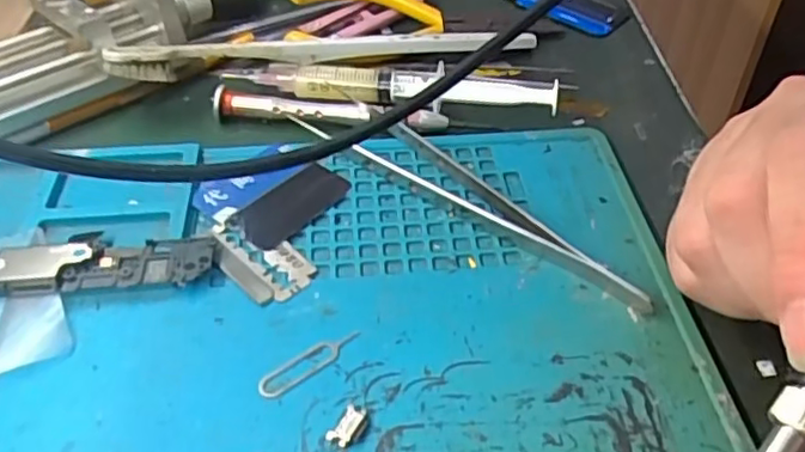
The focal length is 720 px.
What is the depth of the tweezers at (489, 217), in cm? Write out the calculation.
Edges: (288, 112), (653, 309)
Physical size across the line of sight ≈ 15.0 cm
Size in pixels = √((653 - 288)² + (309 - 112)²) = 415 px
Distance = focal length × physical size / size in pixels = 720 × 15.0 / 415 = 26.0 cm
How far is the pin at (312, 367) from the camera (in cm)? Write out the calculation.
Edges: (258, 394), (357, 332)
Physical size across the line of sight ≈ 3.4 cm
Size in pixels = √((357 - 258)² + (394 - 332)²) = 117 px
Distance = focal length × physical size / size in pixels = 720 × 3.4 / 117 = 20.9 cm
